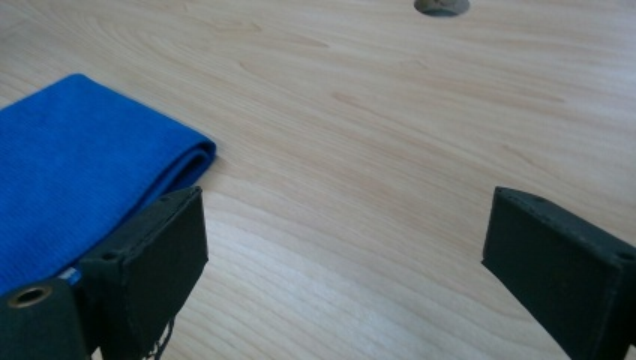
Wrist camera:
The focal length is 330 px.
Input: Okay, how far behind the spot at [248, 314] does the cloth at [75, 165] sit, in metres?
Output: 0.042
Input: What depth would a depth sensor at the camera report for the spot at [569, 72], in metres?
Output: 0.229
Input: Farther one, the spot at [510, 240] or the spot at [185, 344]?
Output: spot at [185, 344]
Input: which one closer to camera, the spot at [375, 266] or the spot at [365, 129]?
Output: spot at [375, 266]
Input: I want to know how far the spot at [548, 198] is from the camera. Measure in metres.
Output: 0.171
Input: The cloth at [75, 165] and the spot at [185, 344]: distance, in metres?
Output: 0.127
Input: If I drew a straight line from the spot at [510, 240] to the spot at [375, 266], how long would it be, in metres?
Output: 0.085
Input: Give an estimate of the distance between the spot at [248, 314] and the spot at [365, 129]. Measure in metres.
Output: 0.130
